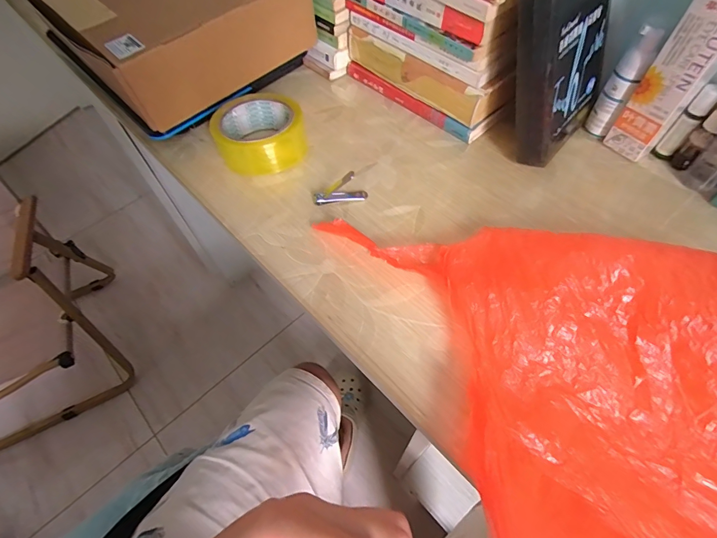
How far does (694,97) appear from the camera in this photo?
394 millimetres

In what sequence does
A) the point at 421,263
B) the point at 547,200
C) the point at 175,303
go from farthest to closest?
the point at 175,303, the point at 547,200, the point at 421,263

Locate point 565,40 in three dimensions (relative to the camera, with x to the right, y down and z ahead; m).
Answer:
(0.193, -0.213, 0.357)

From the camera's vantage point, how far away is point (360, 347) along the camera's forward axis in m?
0.338

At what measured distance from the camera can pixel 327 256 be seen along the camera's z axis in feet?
1.287

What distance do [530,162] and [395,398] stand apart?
0.985ft

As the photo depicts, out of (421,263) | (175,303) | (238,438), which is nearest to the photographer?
(421,263)

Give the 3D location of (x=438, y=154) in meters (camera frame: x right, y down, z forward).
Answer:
(0.098, -0.140, 0.468)

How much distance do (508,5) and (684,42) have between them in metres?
0.161

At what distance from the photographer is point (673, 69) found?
365mm

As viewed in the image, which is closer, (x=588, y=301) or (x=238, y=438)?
(x=588, y=301)

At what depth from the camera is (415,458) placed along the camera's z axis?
2.716ft

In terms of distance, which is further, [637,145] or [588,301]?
[637,145]

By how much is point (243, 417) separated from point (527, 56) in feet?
1.691

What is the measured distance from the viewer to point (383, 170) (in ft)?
1.492

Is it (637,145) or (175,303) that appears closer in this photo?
(637,145)

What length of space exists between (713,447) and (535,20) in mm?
363

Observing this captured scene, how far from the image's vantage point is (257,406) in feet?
1.645

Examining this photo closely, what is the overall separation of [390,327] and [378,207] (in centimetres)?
14.2

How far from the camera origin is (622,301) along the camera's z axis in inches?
11.80

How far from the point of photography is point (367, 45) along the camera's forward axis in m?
0.493

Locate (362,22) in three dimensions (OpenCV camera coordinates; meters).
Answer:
(0.005, -0.316, 0.491)

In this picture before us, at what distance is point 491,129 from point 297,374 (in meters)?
0.409
